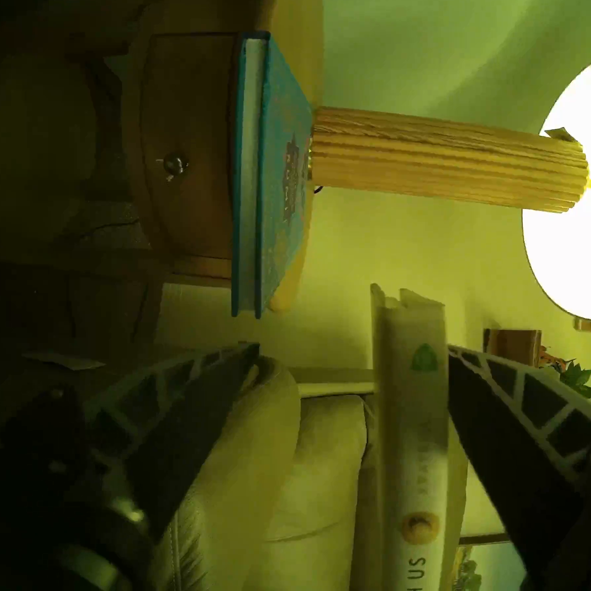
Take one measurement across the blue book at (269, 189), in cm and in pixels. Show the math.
True size ~ 15.5 cm
Endpoints: (265, 307), (276, 46)
Apparent size = sqrt((276 - 265)**2 + (307 - 46)**2) = 261 px
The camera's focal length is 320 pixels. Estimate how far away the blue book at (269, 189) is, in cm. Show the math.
Depth = focal length * true size / apparent size = 320 * 15.5 / 261 = 19.0 cm
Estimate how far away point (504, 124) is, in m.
0.891
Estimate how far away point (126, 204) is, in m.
0.741
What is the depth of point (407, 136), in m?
0.433
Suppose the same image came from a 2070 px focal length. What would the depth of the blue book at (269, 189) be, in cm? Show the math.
Depth = focal length * true size / apparent size = 2070 * 15.5 / 261 = 122.9 cm
